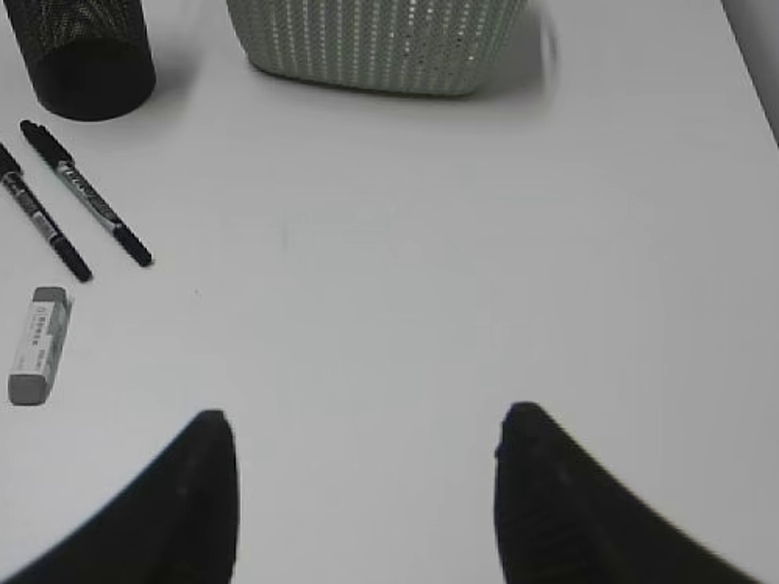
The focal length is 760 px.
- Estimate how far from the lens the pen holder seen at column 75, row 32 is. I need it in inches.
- Roughly 17.1 in
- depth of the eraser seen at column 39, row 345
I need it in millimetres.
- Roughly 366 mm
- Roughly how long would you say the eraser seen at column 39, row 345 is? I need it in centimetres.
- Roughly 6.1 cm
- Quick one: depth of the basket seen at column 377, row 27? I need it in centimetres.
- Roughly 46.3 cm
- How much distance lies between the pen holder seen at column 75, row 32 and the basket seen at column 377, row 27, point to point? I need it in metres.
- Roughly 0.173 m
